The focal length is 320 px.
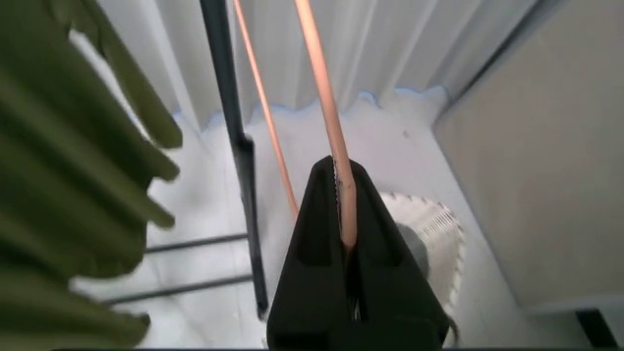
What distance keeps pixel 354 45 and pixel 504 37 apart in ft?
1.95

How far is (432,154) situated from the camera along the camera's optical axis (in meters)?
1.40

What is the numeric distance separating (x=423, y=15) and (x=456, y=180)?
686 mm

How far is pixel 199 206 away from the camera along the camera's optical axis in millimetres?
1152

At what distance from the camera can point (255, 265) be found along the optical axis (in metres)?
1.06

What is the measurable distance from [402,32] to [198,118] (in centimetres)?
81.2

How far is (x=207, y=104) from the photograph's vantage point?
4.081 feet

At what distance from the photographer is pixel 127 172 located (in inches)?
21.24

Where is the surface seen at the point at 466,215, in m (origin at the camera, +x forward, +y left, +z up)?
(1.286, -0.622, -0.163)

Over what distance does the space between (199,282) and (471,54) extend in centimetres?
137.2

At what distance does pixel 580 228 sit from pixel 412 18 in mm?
816

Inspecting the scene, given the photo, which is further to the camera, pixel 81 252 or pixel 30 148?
pixel 81 252

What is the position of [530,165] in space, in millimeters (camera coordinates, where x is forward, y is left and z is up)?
(1044, -717, 32)

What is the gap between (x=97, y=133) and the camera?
18.03 inches

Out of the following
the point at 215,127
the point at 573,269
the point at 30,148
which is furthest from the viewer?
the point at 215,127

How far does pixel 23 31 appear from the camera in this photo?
1.098 feet

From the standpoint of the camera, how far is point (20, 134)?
343 mm

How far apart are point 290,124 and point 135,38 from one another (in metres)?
0.64

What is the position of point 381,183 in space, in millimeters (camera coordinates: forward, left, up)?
(1306, -283, -32)

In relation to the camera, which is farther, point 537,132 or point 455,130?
point 455,130

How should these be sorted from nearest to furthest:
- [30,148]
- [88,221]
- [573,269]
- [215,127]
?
[30,148] → [88,221] → [573,269] → [215,127]

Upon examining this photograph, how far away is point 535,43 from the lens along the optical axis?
3.240 ft

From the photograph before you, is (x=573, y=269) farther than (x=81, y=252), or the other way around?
(x=573, y=269)
